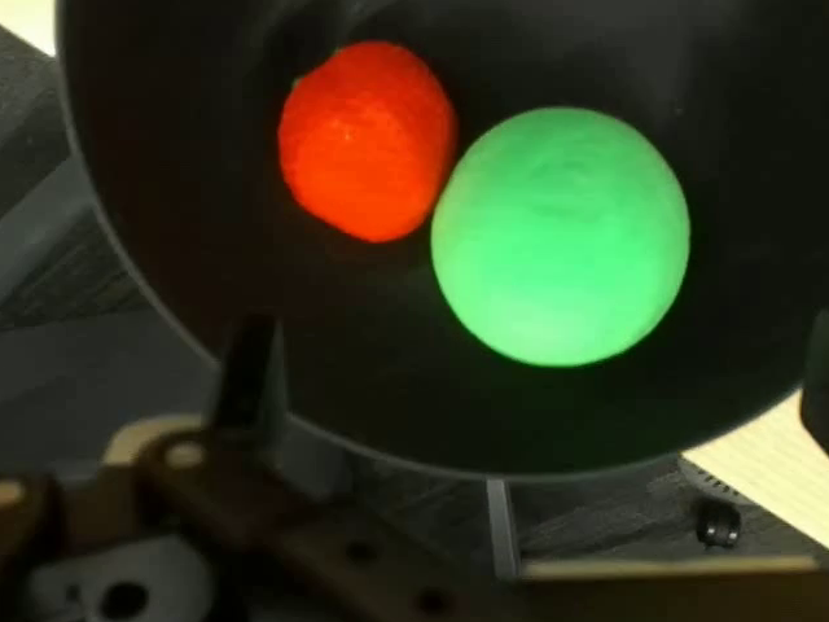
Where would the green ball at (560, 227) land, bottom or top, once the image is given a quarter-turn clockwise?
bottom

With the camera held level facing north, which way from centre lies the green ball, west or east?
east

